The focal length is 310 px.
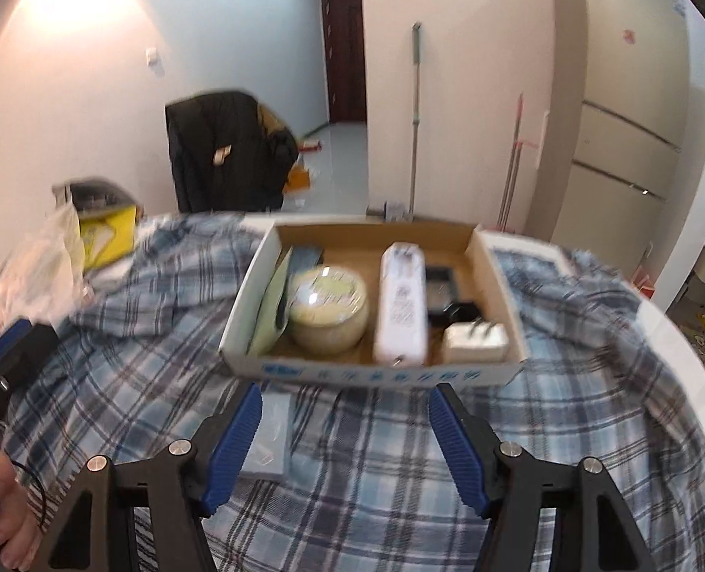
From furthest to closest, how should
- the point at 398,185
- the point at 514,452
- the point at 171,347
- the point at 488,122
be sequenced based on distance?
1. the point at 398,185
2. the point at 488,122
3. the point at 171,347
4. the point at 514,452

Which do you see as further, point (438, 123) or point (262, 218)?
point (438, 123)

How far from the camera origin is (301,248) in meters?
0.343

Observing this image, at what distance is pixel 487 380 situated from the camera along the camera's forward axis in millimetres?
221

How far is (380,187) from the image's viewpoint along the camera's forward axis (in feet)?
5.611

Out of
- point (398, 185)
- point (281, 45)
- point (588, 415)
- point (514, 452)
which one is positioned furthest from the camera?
point (281, 45)

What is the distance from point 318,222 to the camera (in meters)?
0.344

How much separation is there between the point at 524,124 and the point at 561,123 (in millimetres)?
267

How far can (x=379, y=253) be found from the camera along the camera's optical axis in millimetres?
358

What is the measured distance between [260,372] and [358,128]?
13.757ft

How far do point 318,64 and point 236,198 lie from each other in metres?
3.132

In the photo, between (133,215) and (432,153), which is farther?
(432,153)

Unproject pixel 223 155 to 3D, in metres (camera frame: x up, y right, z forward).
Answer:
(0.617, -0.591, 1.255)

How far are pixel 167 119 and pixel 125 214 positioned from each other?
1.072 meters

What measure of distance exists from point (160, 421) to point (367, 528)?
185 mm

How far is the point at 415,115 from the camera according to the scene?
4.493 feet

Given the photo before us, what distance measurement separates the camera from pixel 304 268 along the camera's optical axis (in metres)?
0.316

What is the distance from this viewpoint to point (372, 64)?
126.7 centimetres

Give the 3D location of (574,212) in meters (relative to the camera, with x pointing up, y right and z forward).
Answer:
(0.313, 0.901, 0.988)

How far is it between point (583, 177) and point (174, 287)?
4.291ft

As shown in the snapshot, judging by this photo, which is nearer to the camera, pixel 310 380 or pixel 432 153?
pixel 310 380

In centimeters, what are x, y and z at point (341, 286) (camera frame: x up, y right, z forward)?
(-0.1, -0.9, 25.3)

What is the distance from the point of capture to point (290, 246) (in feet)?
1.189
